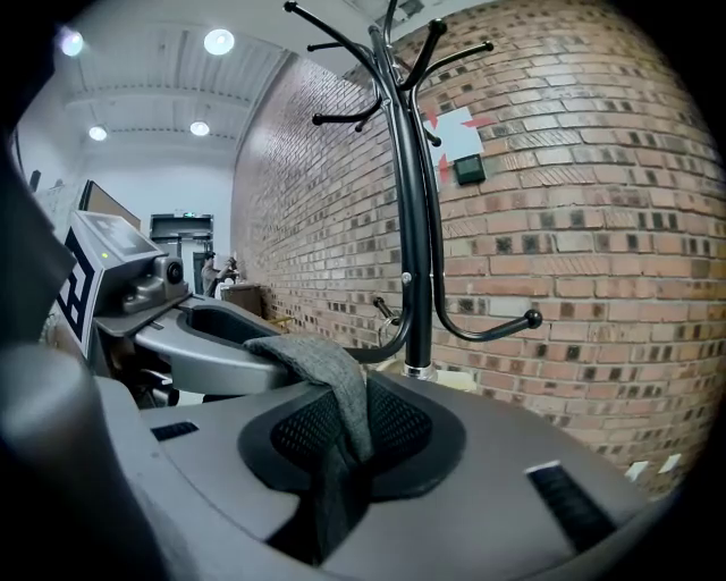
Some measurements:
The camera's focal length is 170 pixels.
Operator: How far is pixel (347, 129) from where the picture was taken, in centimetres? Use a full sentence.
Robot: Seen from the camera, pixel (347, 129) lies at a depth of 73.1 centimetres.
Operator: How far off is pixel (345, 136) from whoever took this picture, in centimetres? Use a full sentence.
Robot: Pixel (345, 136) is at a depth of 75.0 centimetres.
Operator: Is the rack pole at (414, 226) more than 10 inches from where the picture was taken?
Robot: No
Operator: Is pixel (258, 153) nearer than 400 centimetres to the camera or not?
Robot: Yes
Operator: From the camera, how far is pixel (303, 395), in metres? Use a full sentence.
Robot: From the viewpoint of this photo, pixel (303, 395) is 0.075 metres away.
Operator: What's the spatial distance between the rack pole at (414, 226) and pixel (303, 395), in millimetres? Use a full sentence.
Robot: The real-world distance between the rack pole at (414, 226) and pixel (303, 395) is approximately 182 millimetres.
